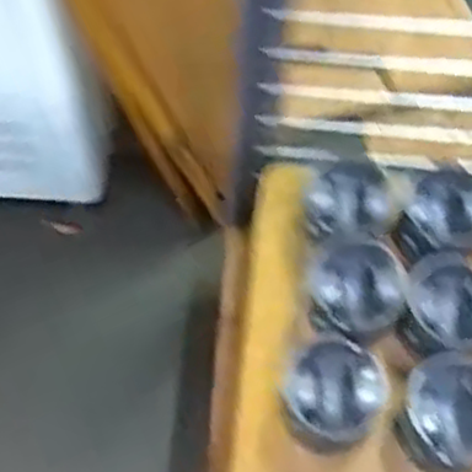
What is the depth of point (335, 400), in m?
0.764
